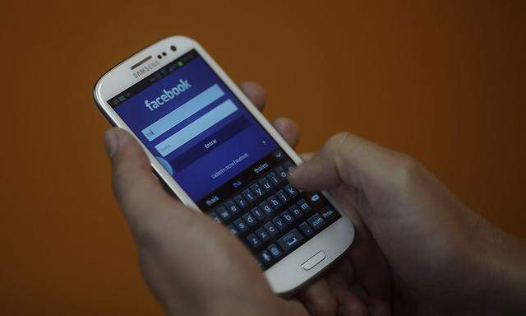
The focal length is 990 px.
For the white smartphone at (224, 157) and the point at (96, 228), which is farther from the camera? point at (96, 228)
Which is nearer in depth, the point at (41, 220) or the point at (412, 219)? point at (412, 219)
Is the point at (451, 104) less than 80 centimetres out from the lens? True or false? true
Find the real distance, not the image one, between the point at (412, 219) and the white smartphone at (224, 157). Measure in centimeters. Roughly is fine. 10
